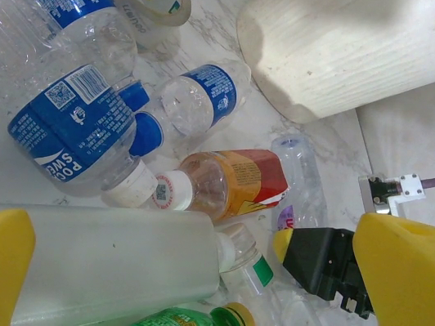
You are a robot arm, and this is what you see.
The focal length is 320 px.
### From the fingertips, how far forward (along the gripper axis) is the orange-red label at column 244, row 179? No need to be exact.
Approximately 0.14 m.

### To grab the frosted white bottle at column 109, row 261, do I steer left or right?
Left.

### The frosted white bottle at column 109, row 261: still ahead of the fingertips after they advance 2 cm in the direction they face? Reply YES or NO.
YES.

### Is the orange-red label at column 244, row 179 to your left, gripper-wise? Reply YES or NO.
NO.

